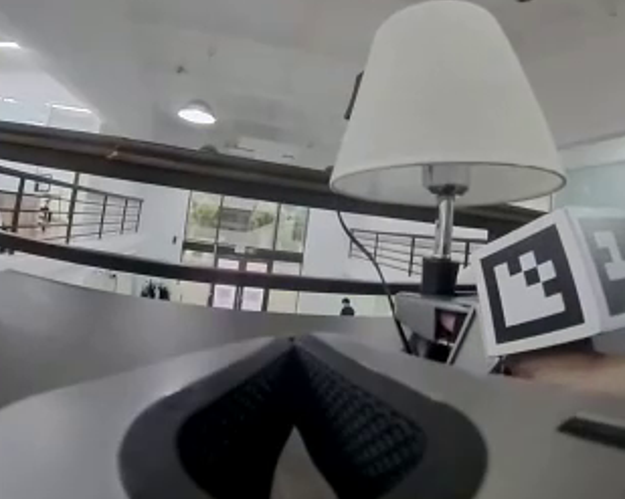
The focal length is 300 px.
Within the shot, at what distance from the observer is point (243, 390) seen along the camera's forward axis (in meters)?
0.082

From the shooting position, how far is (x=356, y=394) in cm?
8.4

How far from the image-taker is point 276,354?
0.100 metres

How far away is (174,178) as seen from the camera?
1.716ft

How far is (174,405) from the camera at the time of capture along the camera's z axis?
0.067 metres

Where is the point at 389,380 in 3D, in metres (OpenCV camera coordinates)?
(0.022, 0.038, 0.086)

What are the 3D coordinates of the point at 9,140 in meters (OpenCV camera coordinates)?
(-0.596, -0.192, 0.404)

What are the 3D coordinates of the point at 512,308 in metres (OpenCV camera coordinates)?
(0.103, 0.033, 0.148)

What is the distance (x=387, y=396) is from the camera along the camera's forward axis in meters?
0.078

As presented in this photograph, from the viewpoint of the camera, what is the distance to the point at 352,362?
0.096 metres

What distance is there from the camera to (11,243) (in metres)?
0.447

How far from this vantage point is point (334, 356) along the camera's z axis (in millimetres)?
100
